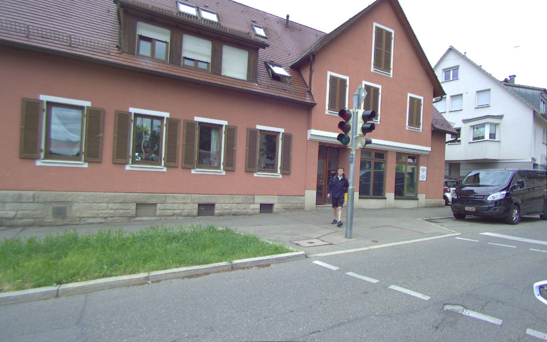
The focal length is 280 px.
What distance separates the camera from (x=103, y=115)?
8.12 m

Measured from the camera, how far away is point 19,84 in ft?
23.8

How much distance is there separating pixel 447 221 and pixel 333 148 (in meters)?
5.71

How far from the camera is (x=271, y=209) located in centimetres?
1062

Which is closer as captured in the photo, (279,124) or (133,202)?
(133,202)

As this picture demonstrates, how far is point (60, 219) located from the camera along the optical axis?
7663 mm

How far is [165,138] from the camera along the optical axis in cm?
885

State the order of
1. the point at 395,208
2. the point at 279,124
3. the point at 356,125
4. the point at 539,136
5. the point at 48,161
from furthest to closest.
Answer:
the point at 539,136
the point at 395,208
the point at 279,124
the point at 48,161
the point at 356,125

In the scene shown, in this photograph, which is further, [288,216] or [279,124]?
[279,124]

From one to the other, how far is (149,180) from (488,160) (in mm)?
24992

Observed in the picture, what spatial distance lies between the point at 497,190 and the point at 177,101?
36.6 feet

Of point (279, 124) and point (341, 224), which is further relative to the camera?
point (279, 124)

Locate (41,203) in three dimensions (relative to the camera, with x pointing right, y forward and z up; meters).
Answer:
(-6.24, 7.47, -0.77)

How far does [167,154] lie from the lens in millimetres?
8871

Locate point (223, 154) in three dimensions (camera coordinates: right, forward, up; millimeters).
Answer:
(-1805, 9743, 605)

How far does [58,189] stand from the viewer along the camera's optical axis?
25.0 ft

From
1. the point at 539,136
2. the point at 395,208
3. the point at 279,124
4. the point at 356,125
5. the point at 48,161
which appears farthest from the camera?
the point at 539,136

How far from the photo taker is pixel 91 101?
26.2 ft

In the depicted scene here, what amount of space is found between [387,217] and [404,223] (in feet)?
3.57

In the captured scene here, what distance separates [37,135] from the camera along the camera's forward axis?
7433 millimetres

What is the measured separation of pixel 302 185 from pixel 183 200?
4615 millimetres

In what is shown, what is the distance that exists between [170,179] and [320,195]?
6.63 meters

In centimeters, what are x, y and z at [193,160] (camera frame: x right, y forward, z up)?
(-275, 932, 39)
